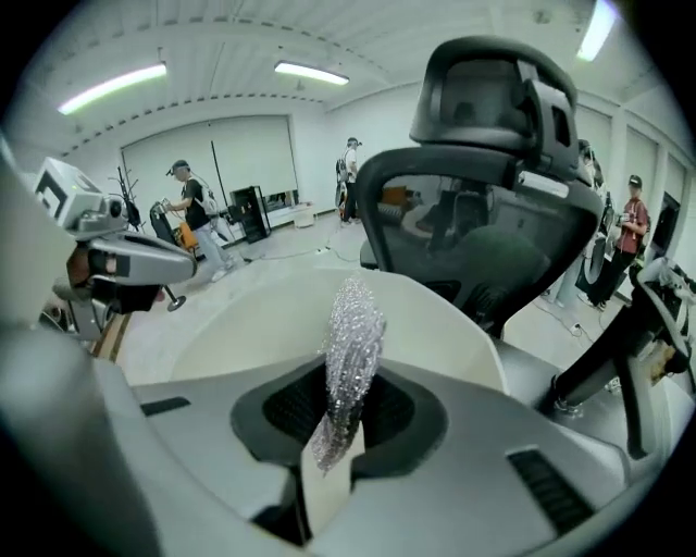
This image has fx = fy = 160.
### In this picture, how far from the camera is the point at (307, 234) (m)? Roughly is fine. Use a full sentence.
The point at (307, 234) sits 3.08m from the camera.

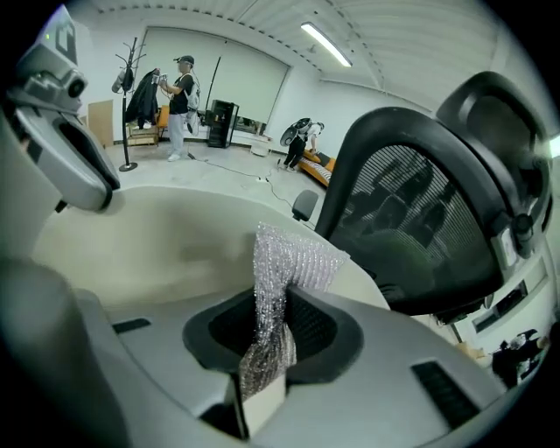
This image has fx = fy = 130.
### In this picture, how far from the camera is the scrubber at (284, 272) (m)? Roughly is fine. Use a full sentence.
The scrubber at (284, 272) sits 0.09m from the camera.

